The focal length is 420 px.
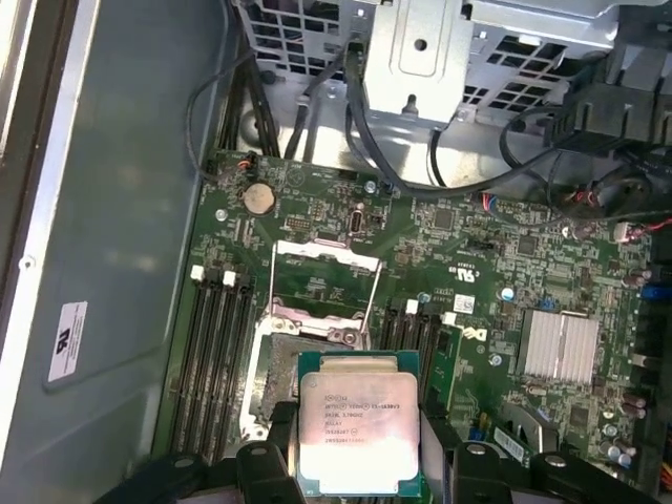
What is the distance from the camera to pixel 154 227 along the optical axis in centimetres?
22.5

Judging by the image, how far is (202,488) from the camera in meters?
0.100

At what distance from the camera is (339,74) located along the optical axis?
28.0 cm

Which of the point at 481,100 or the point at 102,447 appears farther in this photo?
the point at 481,100

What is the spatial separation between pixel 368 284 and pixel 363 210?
0.160 feet

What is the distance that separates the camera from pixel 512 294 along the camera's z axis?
0.888 feet

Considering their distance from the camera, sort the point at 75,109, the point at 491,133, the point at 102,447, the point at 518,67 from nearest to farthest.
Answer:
the point at 75,109 < the point at 102,447 < the point at 518,67 < the point at 491,133

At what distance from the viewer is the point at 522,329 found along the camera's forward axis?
0.896 ft

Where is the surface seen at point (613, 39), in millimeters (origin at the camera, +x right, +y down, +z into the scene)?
(138, -107, 203)

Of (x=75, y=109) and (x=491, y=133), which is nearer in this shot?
(x=75, y=109)

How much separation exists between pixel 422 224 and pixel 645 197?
5.80 inches

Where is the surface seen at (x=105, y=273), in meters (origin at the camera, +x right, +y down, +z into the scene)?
(-0.101, 0.007, 0.183)

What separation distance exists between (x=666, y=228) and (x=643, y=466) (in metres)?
0.152

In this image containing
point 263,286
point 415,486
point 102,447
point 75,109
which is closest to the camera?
point 75,109

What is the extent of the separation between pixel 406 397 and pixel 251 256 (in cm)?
15.6

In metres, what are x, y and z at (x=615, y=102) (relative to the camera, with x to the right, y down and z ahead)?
(0.141, -0.077, 0.206)

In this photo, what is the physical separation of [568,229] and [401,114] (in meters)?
0.156

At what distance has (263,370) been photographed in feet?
0.886

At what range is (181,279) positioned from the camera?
271 mm

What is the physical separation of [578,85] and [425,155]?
0.100 meters

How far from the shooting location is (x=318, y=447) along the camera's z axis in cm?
15.1

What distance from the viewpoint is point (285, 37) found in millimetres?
247

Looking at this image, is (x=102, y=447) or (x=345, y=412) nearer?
(x=345, y=412)
